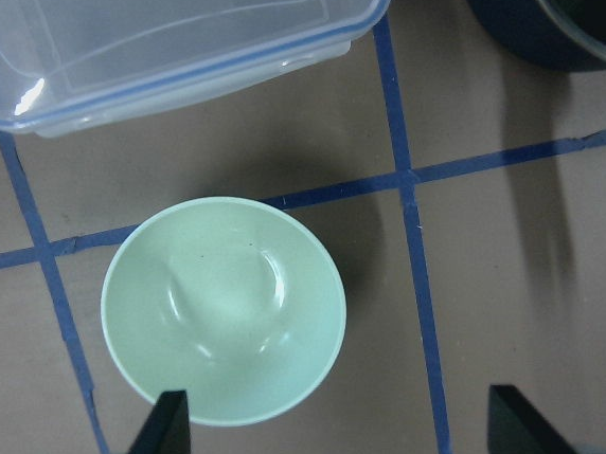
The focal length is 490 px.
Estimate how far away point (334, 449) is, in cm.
35.7
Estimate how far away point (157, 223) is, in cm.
26.7
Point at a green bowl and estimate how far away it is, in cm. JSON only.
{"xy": [223, 312], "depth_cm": 32.9}
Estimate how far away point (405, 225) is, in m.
0.320
